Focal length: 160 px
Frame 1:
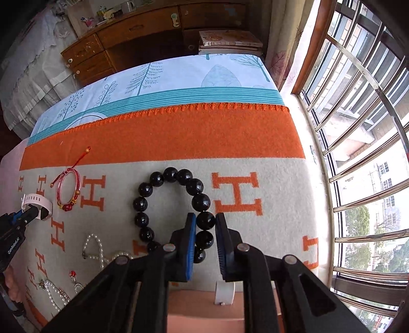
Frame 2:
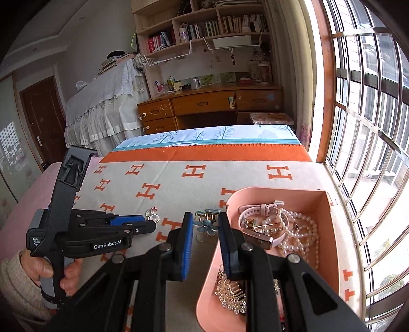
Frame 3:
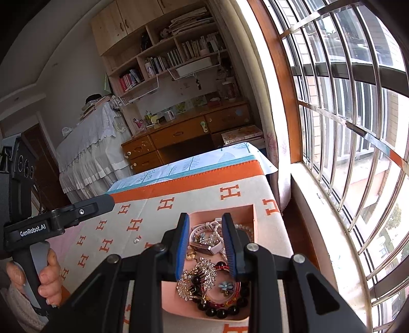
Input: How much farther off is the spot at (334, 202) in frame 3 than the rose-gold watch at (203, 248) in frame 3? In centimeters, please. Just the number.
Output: 30.8
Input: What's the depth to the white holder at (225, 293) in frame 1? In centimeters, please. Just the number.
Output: 9.4
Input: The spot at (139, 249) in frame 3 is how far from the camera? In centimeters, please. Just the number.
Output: 29.6
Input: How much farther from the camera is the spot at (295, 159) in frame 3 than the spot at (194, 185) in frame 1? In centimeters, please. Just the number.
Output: 75.8
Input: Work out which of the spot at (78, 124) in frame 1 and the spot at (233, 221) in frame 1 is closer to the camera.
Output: spot at (233, 221) in frame 1
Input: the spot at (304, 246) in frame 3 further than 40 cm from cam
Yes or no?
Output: yes
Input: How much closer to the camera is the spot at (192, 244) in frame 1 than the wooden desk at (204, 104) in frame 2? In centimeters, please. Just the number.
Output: 99.0
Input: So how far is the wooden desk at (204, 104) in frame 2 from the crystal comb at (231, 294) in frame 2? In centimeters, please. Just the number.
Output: 114.6
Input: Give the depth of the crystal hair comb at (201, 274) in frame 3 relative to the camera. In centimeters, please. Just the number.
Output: 19.1
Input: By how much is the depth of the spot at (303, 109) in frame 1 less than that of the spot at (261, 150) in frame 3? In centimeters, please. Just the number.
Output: 26.8
